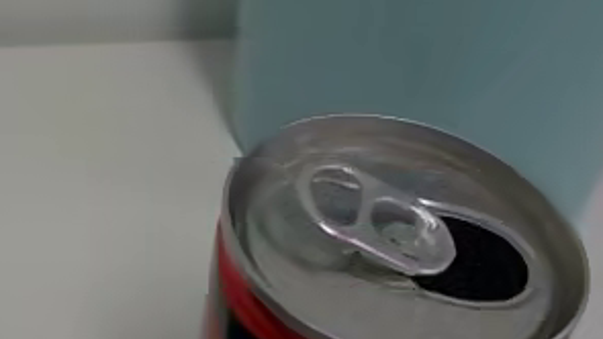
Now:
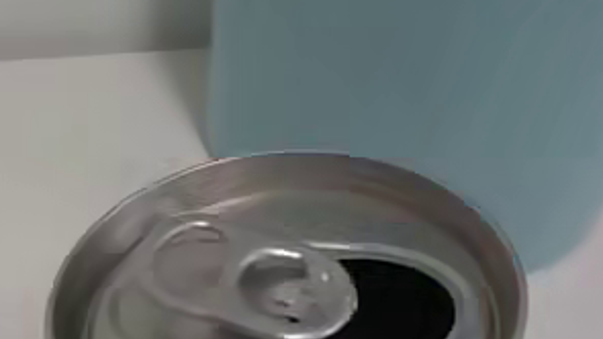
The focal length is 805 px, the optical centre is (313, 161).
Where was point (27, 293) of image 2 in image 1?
[74, 249]
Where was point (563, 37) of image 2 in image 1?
[558, 28]
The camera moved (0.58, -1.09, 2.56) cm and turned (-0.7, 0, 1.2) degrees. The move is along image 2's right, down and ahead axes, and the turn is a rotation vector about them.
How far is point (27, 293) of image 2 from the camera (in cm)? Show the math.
Match in image 1: (74, 249)
Lens distortion: small
Corrected for the turn = (74, 249) rotated by (0.7, 0, -1.2) degrees = (76, 244)
Shift in x = 76 - 27 = 49 px
Pixels from centre = 76 - 313 = -237 px
Depth = (focal length * move right - pixels from centre * move ahead) / shift = (805 * 0.58 - (-237) * 2.56) / 49 = (466.9 - (-606.72)) / 49 = 1073.62 / 49 = 21.9 cm
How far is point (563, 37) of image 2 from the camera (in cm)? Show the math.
Match in image 1: (558, 28)
Lens distortion: small
Corrected for the turn = (558, 28) rotated by (0.7, 0, -1.2) degrees = (556, 13)
Shift in y = 13 - 37 = -24 px
Pixels from centre = 13 - 161 = -148 px
Depth = (focal length * move down - pixels from centre * move ahead) / shift = (805 * (-1.09) - (-148) * 2.56) / (-24) = (-877.45 - (-378.88)) / (-24) = -498.57 / (-24) = 20.8 cm
